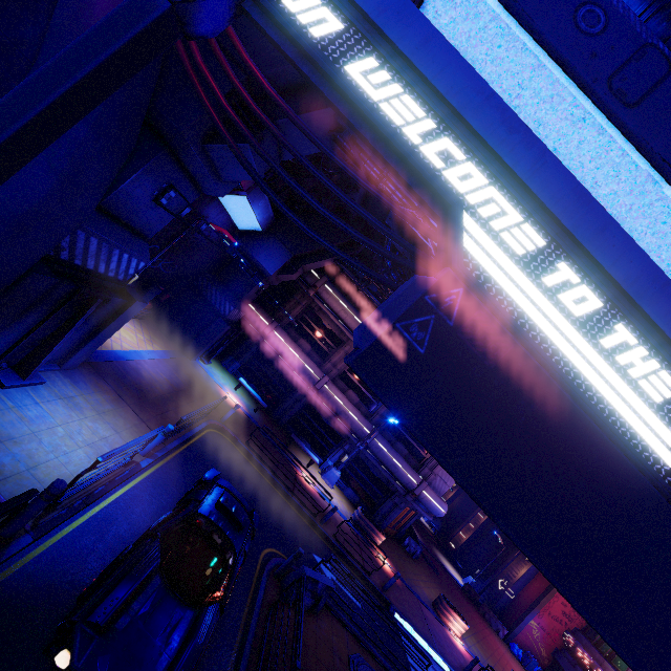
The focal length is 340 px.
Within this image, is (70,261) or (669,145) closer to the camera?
(669,145)

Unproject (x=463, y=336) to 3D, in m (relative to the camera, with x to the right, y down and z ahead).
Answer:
(0.69, 0.00, 1.81)

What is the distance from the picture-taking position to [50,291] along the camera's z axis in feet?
22.4

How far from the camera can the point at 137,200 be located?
25.2 feet

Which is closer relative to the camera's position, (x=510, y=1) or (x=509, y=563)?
(x=510, y=1)

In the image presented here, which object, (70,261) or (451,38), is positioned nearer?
(451,38)

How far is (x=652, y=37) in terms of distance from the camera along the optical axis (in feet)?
11.4

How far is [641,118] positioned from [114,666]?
8.98m

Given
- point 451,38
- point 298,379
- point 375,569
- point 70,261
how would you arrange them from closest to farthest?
point 451,38 < point 70,261 < point 375,569 < point 298,379

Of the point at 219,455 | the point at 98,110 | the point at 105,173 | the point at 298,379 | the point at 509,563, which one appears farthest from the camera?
the point at 509,563

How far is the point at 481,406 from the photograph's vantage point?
1.80m

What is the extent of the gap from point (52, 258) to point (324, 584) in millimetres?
11065

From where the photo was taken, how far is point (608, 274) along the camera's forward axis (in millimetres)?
1888

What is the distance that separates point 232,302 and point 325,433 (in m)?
11.2

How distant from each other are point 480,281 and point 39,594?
25.1 feet

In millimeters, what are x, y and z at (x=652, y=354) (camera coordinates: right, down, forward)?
(1815, 111, 1920)

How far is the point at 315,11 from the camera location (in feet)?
6.28

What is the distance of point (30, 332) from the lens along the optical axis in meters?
7.27

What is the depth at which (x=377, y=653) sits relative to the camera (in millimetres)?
11359

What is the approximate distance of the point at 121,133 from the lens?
219 inches

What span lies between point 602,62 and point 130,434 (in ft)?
39.1

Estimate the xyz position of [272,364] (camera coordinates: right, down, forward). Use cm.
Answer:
(-451, 205, 2388)

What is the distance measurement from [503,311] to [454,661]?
73.3 feet
